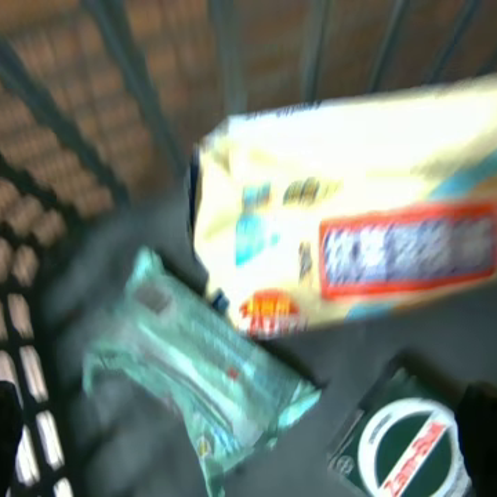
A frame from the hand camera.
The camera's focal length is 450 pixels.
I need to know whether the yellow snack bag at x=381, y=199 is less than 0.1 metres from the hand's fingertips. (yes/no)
No

